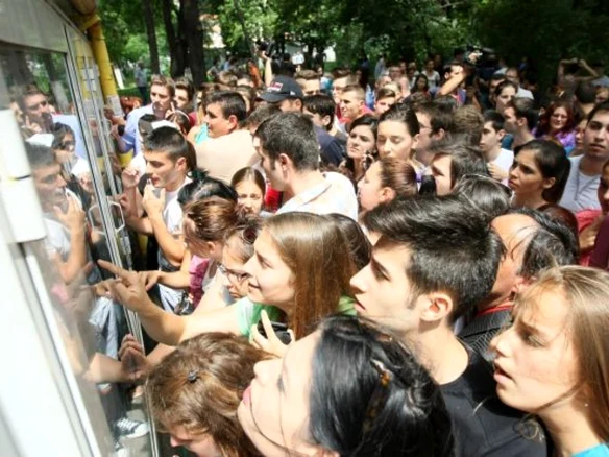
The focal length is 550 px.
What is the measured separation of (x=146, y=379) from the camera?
1.68m

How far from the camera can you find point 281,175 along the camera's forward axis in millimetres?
2961

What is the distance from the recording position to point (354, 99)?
622 centimetres

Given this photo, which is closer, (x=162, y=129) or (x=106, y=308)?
(x=106, y=308)

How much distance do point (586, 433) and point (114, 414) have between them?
1141 millimetres

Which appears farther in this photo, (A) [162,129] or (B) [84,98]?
(A) [162,129]

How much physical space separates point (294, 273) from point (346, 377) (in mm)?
780

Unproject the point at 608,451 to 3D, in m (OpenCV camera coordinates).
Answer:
(0.69, 0.51, 1.23)

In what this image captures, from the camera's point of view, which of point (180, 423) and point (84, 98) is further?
point (84, 98)

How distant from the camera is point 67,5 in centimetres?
350

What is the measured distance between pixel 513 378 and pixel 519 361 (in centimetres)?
4

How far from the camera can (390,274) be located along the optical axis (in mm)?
1590

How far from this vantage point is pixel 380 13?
1533 cm

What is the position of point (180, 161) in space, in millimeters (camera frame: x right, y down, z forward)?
(-802, -437, 3606)

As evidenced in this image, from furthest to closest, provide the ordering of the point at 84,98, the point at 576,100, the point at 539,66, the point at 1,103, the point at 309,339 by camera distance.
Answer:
the point at 539,66
the point at 576,100
the point at 84,98
the point at 309,339
the point at 1,103

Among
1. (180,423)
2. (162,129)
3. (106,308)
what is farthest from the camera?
(162,129)

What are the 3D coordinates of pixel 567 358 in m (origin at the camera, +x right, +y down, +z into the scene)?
(0.60, 0.30, 1.24)

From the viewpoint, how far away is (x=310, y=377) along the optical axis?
1048mm

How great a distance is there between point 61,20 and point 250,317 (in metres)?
1.70

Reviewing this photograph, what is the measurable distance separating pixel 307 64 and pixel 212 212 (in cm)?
2057

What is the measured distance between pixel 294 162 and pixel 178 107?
521cm

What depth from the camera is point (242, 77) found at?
9.53 meters

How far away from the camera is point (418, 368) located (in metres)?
1.07
